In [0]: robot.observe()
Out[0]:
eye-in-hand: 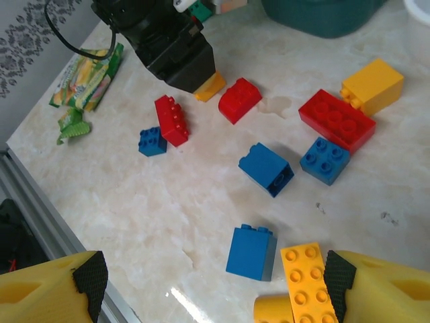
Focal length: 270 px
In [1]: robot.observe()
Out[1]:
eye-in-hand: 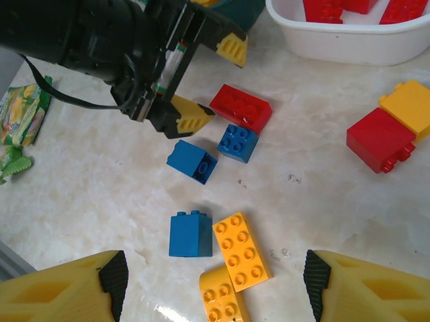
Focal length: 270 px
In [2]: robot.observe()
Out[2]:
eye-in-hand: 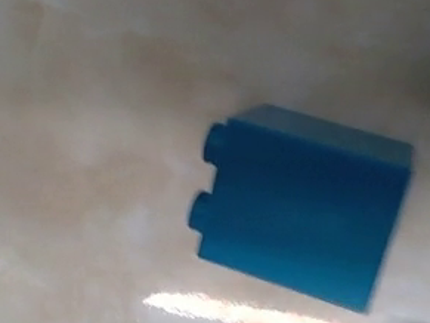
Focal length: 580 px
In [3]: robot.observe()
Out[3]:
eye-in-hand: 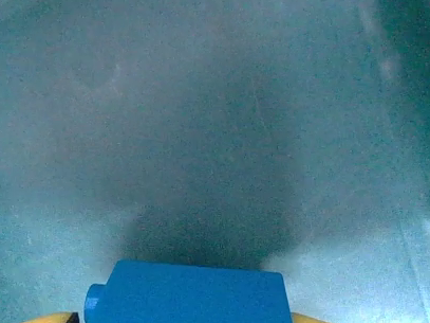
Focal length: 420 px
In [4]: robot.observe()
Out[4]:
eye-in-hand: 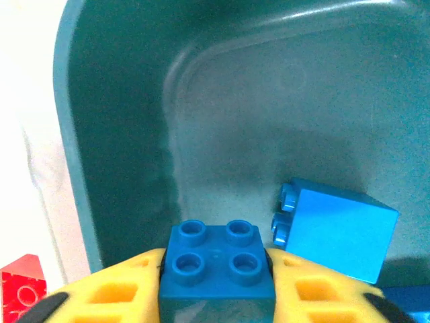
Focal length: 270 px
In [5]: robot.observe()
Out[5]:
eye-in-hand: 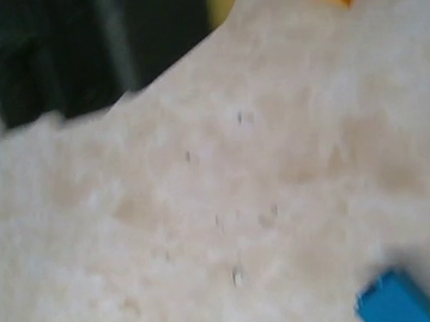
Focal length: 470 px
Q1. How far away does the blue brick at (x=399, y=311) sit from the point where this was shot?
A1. 24.9cm

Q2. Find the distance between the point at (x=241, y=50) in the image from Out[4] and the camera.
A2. 13.0cm

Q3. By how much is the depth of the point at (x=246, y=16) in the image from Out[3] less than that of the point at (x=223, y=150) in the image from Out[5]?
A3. 24.9cm

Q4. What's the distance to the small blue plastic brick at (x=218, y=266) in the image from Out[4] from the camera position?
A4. 8.0cm

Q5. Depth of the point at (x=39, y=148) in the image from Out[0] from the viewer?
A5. 49.6cm

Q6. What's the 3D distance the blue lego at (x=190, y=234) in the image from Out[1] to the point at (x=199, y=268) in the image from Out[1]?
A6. 4.4cm

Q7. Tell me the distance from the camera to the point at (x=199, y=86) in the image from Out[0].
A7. 29.7cm

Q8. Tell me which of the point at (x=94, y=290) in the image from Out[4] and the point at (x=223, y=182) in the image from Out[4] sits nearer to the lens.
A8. The point at (x=94, y=290) in the image from Out[4]

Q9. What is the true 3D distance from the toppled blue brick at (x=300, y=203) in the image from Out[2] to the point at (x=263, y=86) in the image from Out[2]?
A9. 4.1cm

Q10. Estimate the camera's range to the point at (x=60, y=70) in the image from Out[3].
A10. 10.4cm

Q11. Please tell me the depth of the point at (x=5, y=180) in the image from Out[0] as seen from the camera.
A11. 50.6cm

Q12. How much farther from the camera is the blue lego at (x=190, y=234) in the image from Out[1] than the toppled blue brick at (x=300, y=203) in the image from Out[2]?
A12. 13.3cm

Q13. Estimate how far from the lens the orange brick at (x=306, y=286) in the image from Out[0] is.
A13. 20.4cm

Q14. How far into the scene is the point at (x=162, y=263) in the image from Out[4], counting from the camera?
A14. 8.1cm

